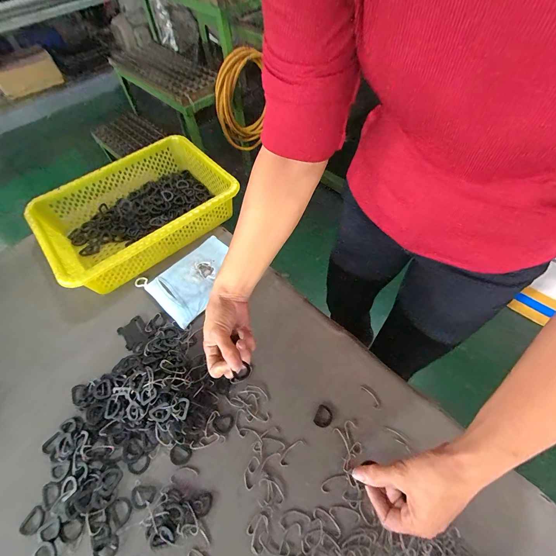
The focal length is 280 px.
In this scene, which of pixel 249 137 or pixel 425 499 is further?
pixel 249 137

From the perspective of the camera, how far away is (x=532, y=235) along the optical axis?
0.302m

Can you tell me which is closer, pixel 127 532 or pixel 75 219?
pixel 127 532

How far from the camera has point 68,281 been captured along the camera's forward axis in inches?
17.57

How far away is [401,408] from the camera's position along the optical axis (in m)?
0.398

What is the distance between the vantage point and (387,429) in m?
0.389

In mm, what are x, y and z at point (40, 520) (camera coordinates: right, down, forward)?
(-301, 308, 355)

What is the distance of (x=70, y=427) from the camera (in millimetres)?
409

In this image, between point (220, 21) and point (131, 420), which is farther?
point (220, 21)

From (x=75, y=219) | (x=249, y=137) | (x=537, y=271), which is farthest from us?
(x=249, y=137)

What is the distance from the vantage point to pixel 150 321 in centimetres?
49.6

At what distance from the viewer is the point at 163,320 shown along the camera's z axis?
1.639 feet

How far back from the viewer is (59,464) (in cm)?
38.6

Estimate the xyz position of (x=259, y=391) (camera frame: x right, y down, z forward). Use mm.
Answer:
(-28, 173, 428)

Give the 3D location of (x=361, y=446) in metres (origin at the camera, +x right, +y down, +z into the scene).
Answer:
(0.114, 0.230, 0.382)

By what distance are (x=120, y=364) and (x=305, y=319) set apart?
1.019 feet

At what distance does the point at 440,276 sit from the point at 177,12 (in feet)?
7.986

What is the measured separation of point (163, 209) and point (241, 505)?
0.563m

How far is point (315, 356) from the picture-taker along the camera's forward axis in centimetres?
45.3

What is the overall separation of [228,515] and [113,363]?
0.282m

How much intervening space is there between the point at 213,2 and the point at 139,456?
143.1cm

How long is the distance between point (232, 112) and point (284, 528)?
1.429 meters

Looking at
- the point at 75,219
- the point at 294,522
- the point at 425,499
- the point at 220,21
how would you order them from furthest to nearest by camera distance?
1. the point at 220,21
2. the point at 75,219
3. the point at 294,522
4. the point at 425,499
